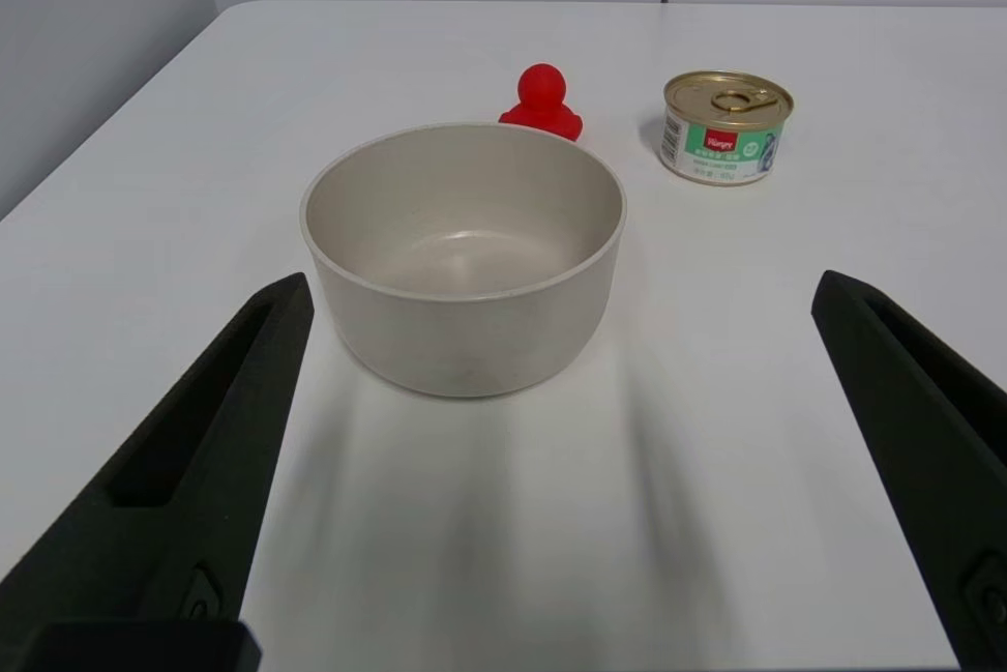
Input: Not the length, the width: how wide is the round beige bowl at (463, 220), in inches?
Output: I'd estimate 3.7 inches.
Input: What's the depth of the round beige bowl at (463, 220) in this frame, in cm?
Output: Looks like 29.7 centimeters.
